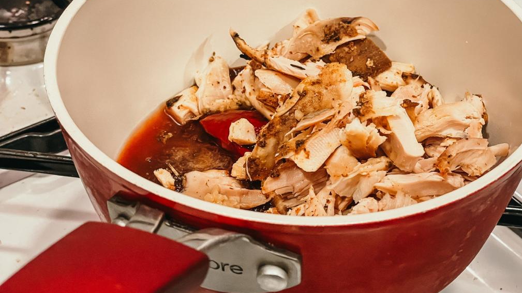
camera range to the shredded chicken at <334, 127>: 0.344 m
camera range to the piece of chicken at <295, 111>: 0.355 m
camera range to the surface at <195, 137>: 0.392 m
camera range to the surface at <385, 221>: 0.277 m
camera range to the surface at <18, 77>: 0.445 m
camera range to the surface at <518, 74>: 0.359 m
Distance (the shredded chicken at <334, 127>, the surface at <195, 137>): 0.075 m
